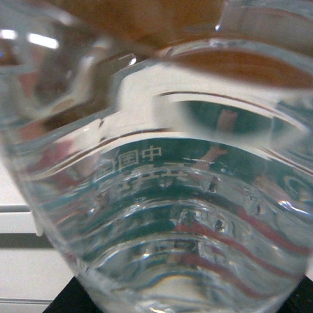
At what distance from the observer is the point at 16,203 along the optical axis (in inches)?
11.28

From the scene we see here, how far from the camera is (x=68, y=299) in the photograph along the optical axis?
6.1 cm

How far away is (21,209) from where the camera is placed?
11.08 inches

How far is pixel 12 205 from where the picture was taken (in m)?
0.285

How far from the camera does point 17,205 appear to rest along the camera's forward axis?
28.4cm

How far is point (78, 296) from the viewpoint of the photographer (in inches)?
2.42

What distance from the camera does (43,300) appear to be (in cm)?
48.1
